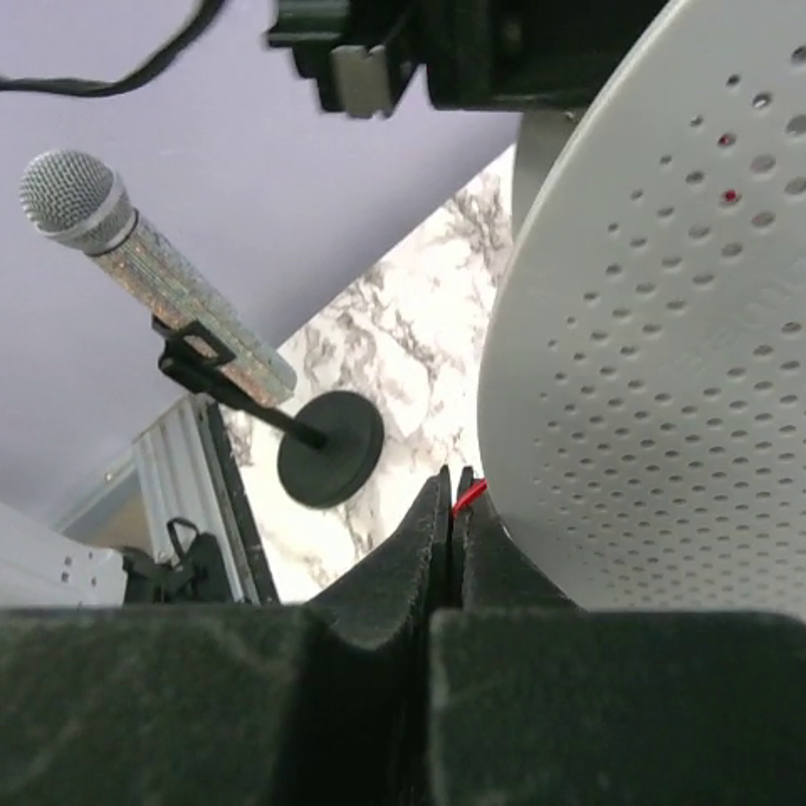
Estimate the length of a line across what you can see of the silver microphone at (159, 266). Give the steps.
Real size ≈ 21.8 cm
Edge pixels: (30, 165), (292, 370)
Apparent size = √((292 − 30)² + (370 − 165)²) = 333 px
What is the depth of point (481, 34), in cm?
9.5
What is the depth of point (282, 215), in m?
0.664
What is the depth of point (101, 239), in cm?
35.8
